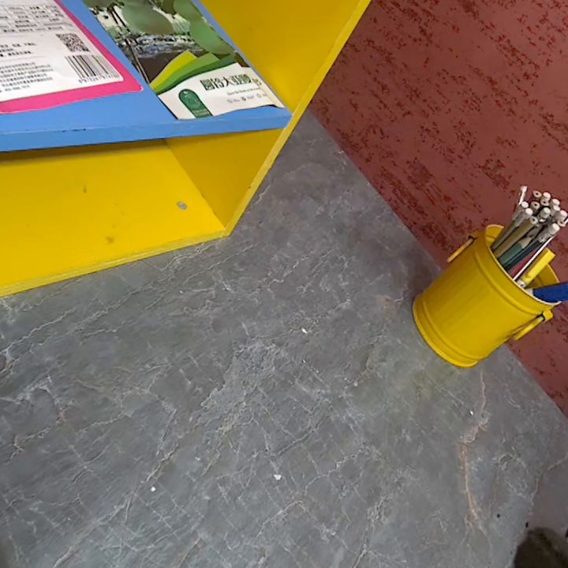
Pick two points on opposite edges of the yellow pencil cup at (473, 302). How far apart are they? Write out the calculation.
True size ≈ 11.0 cm
Opposite edges: (424, 337), (511, 277)
Apparent size = sqrt((511 - 424)^2 + (337 - 277)^2) = 106 px
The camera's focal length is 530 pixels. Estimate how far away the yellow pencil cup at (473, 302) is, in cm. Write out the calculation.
Distance = focal length * true size / apparent size = 530 * 11.0 / 106 = 55.0 cm
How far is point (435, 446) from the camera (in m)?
0.484
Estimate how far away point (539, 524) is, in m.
0.486
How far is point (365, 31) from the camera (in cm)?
75.4
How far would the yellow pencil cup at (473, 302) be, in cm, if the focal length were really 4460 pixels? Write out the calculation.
Distance = focal length * true size / apparent size = 4460 * 11.0 / 106 = 462.8 cm
